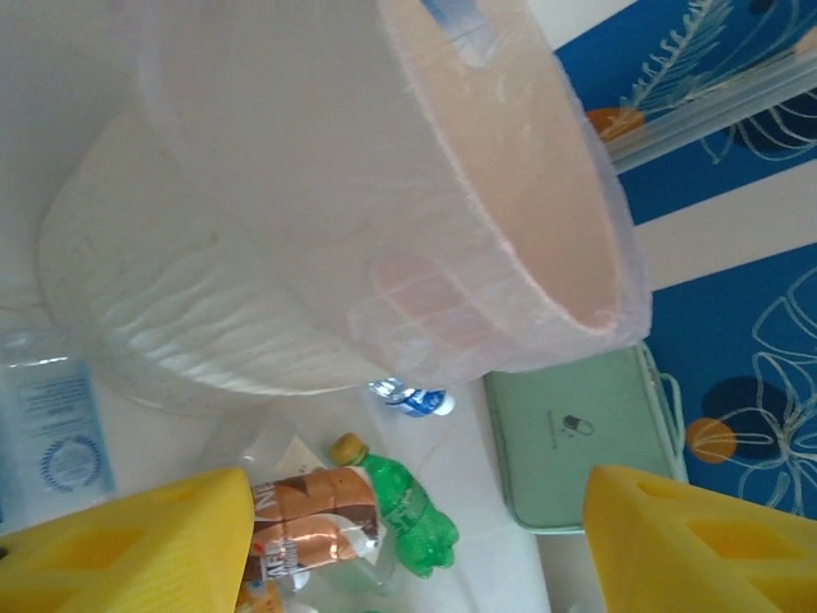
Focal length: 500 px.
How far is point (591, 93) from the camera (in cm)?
69.9
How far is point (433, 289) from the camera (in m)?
0.181
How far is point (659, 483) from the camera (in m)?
0.081
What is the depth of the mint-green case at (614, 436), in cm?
65.6
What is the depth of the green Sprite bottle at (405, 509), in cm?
48.8
